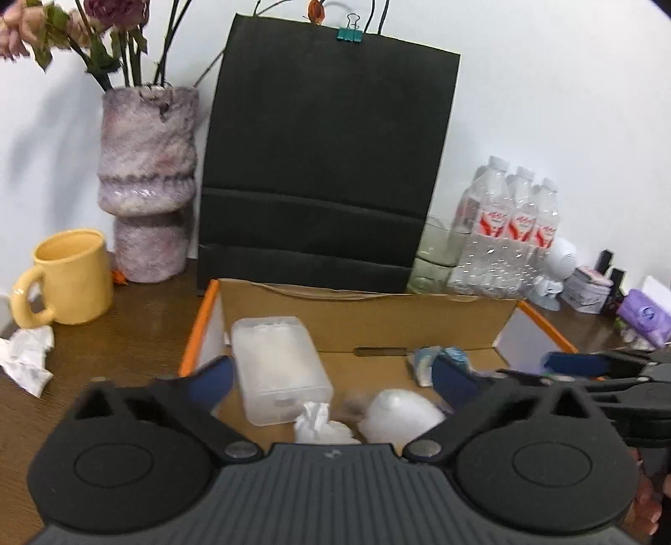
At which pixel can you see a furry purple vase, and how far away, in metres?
[147, 180], 0.285 metres

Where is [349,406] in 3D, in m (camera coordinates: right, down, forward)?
(0.013, 0.103, 0.247)

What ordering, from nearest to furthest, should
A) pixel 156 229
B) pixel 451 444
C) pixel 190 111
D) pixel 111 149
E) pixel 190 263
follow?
pixel 451 444 → pixel 111 149 → pixel 190 111 → pixel 156 229 → pixel 190 263

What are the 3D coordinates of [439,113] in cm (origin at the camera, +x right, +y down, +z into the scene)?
(11.4, -18.3, 29.1)

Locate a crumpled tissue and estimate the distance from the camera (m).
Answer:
(319, 424), 0.170 m

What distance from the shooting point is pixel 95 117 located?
12.97 inches

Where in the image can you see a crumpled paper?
(27,361)

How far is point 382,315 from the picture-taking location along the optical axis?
29.5 centimetres

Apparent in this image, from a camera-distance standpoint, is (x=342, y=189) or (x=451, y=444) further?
(x=342, y=189)

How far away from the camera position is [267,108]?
28.1 centimetres

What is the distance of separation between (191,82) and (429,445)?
1.530 ft

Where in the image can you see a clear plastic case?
(277,369)

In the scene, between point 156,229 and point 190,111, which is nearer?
point 190,111

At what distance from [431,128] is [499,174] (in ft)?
0.617

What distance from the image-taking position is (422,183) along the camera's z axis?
0.326m

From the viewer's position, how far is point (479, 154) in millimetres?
432

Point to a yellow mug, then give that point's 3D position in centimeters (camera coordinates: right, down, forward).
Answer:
[67,279], at (-26.6, -0.3, 22.8)

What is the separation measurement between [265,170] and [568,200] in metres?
0.571

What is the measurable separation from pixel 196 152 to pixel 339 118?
18.1 cm

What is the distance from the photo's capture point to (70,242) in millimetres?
276

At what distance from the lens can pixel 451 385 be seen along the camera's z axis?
0.392ft

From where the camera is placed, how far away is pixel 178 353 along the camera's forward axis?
26.2cm

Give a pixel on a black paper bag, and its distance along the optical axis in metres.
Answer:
(327, 159), 0.312 metres
